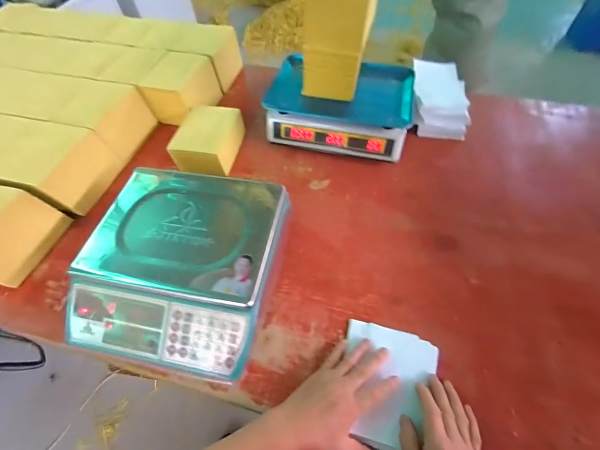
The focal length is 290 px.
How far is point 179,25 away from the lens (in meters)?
0.829

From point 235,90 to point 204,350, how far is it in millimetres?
748

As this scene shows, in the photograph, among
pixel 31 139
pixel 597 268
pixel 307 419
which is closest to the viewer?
pixel 307 419

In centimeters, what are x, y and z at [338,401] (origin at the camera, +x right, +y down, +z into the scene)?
(5.2, 23.6, 38.7)

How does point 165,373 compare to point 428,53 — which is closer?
point 165,373

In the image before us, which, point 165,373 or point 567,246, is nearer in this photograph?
point 165,373

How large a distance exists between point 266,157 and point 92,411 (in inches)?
47.59

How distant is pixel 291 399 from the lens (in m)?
0.386

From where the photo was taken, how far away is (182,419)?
3.491 feet

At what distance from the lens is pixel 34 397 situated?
111.5cm

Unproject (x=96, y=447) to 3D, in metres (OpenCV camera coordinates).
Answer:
(-0.757, 0.826, 1.073)

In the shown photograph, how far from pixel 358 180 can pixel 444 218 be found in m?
0.197

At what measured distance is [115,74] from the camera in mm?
721

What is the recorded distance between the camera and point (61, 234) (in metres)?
0.595

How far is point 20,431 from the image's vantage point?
3.525ft

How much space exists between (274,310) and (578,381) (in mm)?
475

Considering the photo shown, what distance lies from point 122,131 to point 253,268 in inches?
20.31

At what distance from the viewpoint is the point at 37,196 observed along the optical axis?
540mm

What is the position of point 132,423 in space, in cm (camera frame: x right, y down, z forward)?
(-63.4, 75.4, 109.3)

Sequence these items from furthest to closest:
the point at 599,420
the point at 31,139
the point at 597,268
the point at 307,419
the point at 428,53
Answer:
the point at 428,53, the point at 31,139, the point at 597,268, the point at 599,420, the point at 307,419

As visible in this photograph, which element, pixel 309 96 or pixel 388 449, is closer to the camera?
pixel 388 449

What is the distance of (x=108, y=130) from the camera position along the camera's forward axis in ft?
2.118

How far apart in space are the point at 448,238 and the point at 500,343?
191 millimetres
